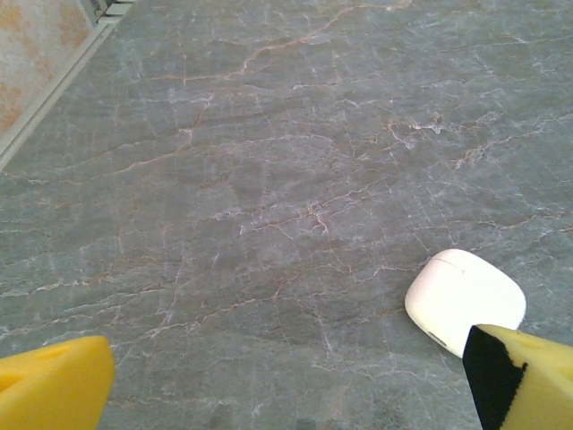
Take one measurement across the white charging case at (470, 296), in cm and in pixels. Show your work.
Actual span: about 4.5 cm
Edge pixels: (437, 341), (494, 266)
Apparent span = sqrt((494 - 437)^2 + (341 - 266)^2) = 94 px
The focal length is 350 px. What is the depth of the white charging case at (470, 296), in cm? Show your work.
Distance from the camera = focal length * actual span / apparent span = 350 * 4.5 / 94 = 16.8 cm
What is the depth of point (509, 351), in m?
0.076
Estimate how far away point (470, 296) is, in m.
0.155
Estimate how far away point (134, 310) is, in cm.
18.3
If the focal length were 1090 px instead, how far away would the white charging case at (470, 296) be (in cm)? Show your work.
Distance from the camera = focal length * actual span / apparent span = 1090 * 4.5 / 94 = 52.2 cm
